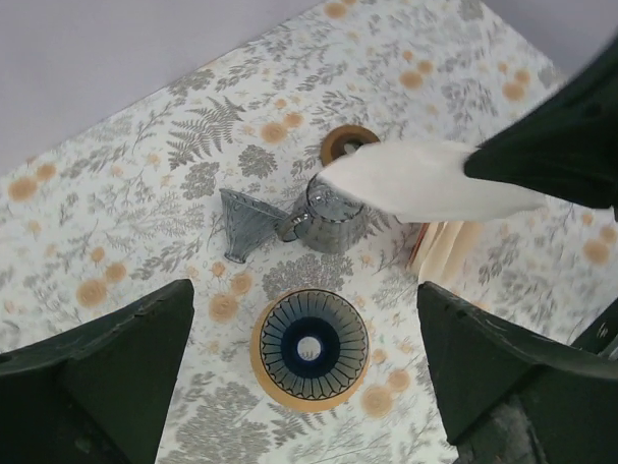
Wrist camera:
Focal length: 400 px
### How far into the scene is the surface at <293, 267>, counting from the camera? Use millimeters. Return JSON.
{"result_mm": 568}

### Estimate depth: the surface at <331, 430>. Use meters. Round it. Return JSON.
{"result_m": 0.50}

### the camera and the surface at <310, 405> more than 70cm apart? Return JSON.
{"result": false}

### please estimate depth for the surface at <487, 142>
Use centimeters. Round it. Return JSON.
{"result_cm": 24}

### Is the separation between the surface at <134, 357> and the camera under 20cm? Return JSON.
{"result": true}

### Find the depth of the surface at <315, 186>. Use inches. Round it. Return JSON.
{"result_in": 20}

